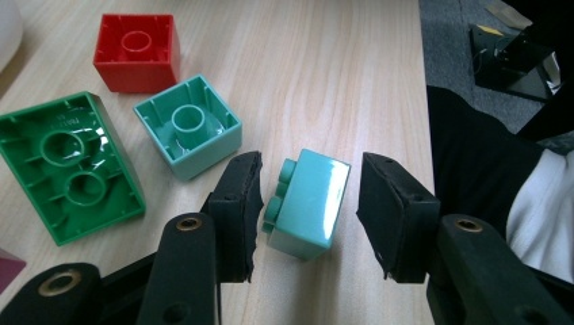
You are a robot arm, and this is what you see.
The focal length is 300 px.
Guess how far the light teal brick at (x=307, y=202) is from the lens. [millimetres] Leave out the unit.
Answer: 100
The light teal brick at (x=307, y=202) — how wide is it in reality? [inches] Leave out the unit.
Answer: 0.9
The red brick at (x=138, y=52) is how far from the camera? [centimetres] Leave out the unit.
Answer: 13.1
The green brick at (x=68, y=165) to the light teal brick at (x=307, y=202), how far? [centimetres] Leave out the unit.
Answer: 8.6
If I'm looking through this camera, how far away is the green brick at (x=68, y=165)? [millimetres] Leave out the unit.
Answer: 104
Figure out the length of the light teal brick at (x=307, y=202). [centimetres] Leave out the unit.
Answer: 4.0
